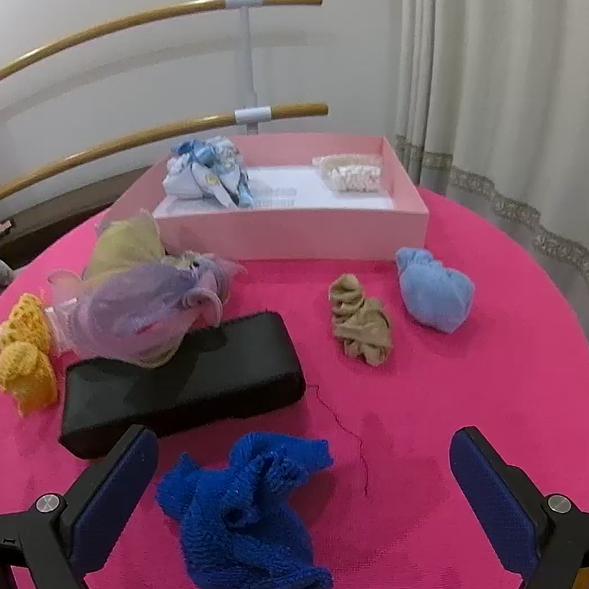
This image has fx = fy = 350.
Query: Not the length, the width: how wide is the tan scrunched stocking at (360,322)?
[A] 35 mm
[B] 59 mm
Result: A
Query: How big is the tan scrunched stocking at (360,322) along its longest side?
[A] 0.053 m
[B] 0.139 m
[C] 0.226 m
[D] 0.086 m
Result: A
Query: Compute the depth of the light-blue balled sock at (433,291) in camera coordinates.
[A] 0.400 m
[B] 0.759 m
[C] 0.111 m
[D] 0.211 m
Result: D
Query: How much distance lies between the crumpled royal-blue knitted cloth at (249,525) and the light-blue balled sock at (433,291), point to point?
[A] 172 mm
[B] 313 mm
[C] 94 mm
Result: A
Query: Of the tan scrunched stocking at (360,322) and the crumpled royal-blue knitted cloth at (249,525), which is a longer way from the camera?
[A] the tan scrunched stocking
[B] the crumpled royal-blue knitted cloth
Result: A
